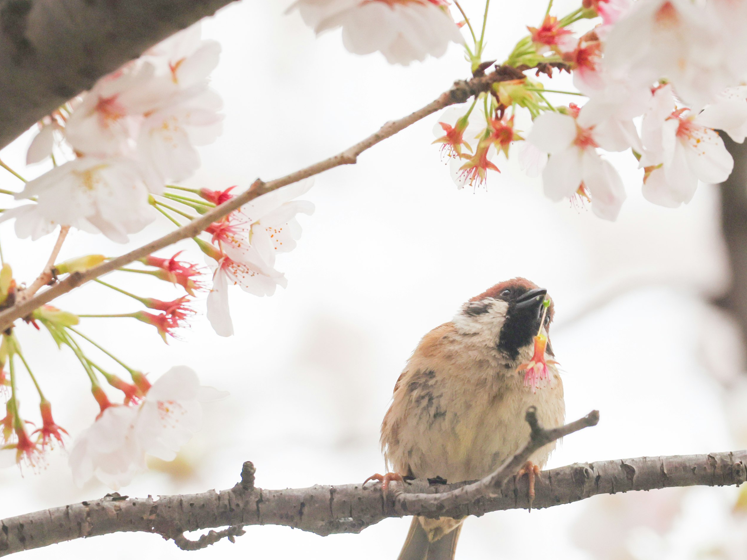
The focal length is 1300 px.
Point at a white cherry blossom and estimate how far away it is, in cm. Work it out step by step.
Position in the image: (141, 430)
Endpoints: (73, 477), (206, 387)
Span in pixels = sqrt((206 - 73)^2 + (477 - 387)^2) = 161 px
Physical span ≈ 4.1 cm
Depth = focal length * physical span / span in pixels = 1300 * 4.1 / 161 = 33.1 cm
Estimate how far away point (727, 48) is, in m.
0.278
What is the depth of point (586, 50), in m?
0.304
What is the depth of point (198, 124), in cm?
29.7
